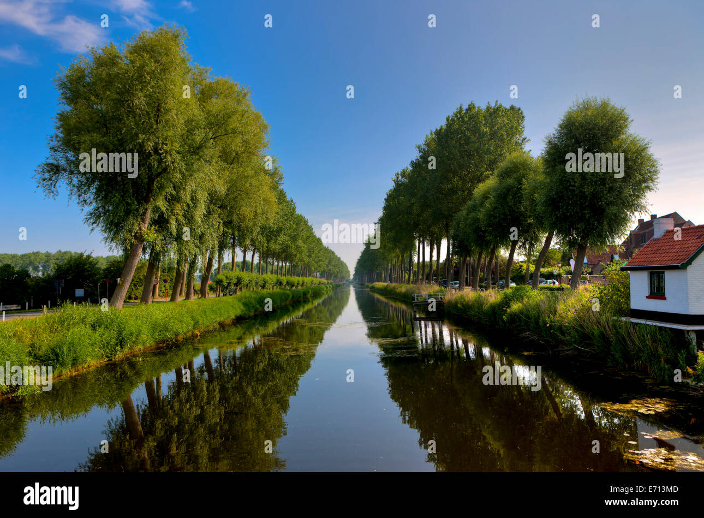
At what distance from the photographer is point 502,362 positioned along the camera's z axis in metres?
13.6

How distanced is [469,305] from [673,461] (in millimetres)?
22347

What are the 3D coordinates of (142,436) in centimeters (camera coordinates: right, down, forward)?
(-429, 364, 714)

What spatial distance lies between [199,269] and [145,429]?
19.4 metres

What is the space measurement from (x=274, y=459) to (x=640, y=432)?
7.14 m

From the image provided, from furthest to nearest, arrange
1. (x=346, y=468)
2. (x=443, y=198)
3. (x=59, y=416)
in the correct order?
(x=443, y=198)
(x=59, y=416)
(x=346, y=468)

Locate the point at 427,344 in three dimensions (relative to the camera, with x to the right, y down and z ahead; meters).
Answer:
(3.87, 4.43, 18.06)

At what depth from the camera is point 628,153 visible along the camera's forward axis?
18.9 metres

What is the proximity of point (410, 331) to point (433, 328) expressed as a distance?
1.83 metres

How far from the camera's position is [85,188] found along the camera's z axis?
17.0 meters

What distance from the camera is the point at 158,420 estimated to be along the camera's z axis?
807 cm

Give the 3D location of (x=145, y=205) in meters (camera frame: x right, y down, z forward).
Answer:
(-10.34, -2.67, 17.51)

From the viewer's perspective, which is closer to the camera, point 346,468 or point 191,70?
point 346,468

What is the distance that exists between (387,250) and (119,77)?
54819 mm

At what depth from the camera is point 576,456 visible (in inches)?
239

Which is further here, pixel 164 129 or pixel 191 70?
pixel 191 70

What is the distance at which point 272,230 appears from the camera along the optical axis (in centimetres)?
4373

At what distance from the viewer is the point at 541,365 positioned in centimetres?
1303

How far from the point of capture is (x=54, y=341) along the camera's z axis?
11.7 meters

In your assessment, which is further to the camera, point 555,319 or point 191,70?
point 191,70

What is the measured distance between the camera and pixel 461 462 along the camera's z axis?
237 inches

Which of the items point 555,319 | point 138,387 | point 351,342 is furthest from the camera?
point 351,342

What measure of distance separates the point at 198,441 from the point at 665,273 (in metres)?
13.4
